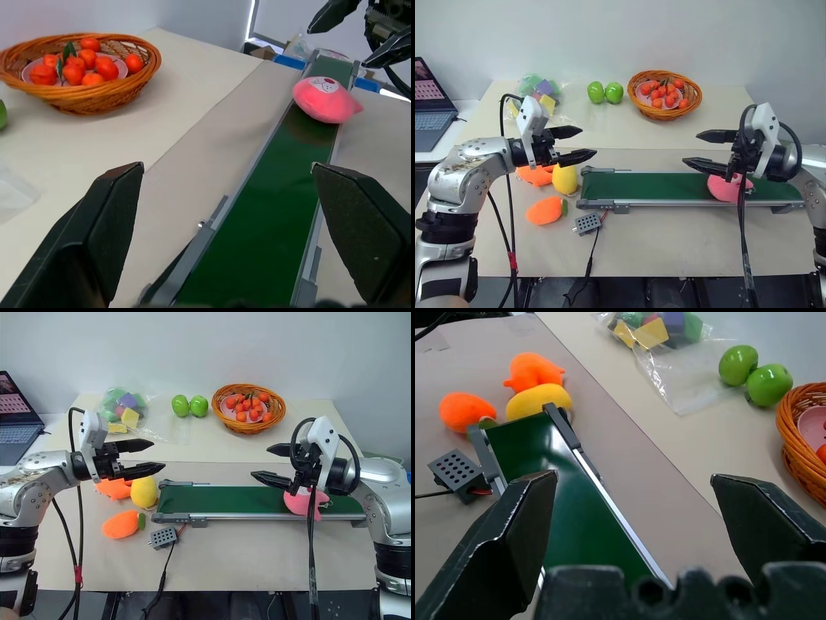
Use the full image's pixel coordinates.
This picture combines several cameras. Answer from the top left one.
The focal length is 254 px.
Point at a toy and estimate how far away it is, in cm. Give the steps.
Position in the image: (325, 99)
Endpoints: (302, 79), (346, 120)
Size in pixels = √((346 − 302)² + (120 − 79)²) = 60 px
Actual size ≈ 8.8 cm
Distance = focal length × actual size ÷ size in pixels = 254 × 8.8 ÷ 60 = 37.3 cm
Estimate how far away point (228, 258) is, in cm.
21.8
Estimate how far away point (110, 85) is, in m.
0.381
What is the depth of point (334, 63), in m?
0.575
